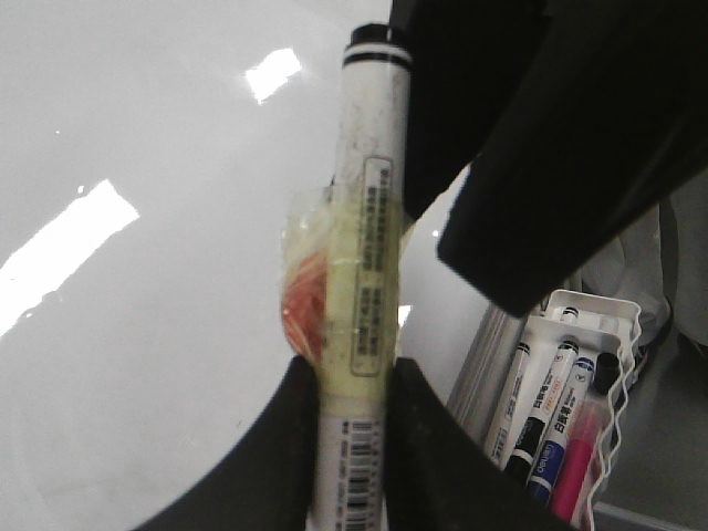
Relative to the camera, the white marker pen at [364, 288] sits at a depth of 101mm.
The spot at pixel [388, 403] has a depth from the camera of 101mm.
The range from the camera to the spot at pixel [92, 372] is 188mm.
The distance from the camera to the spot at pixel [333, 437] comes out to 100mm.
